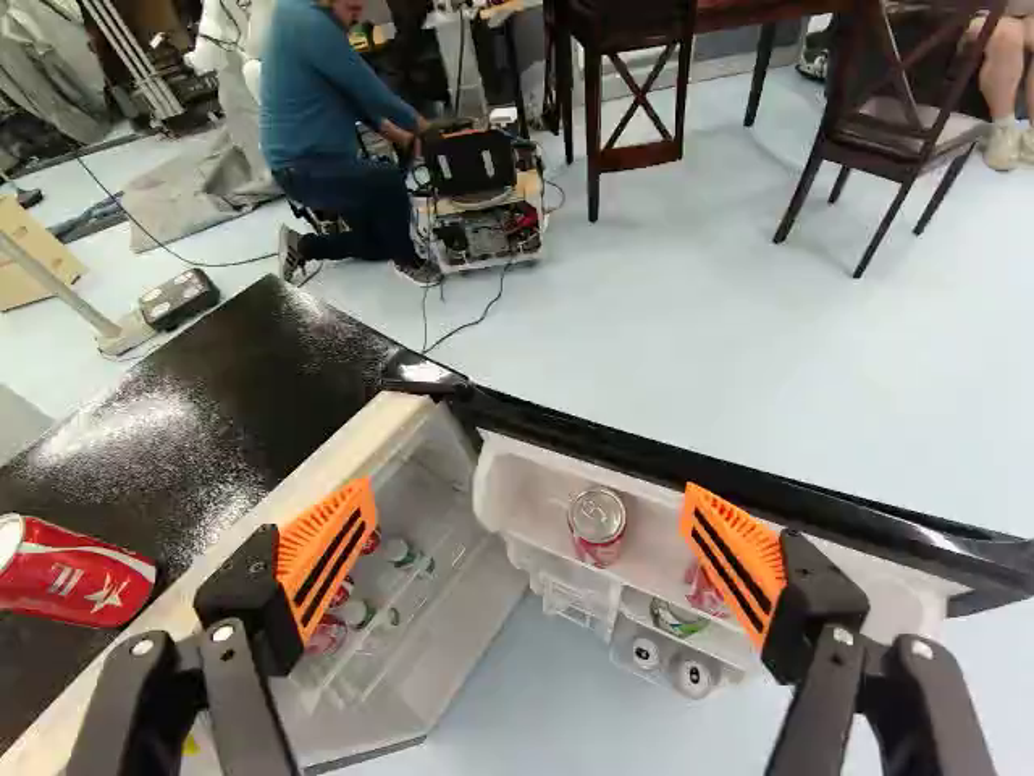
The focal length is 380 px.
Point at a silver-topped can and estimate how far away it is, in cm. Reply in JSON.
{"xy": [593, 513], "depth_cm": 36.6}
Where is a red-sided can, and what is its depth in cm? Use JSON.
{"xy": [105, 574], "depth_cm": 30.7}
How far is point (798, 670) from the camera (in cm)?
10.1
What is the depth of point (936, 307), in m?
1.352
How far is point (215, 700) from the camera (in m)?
0.085
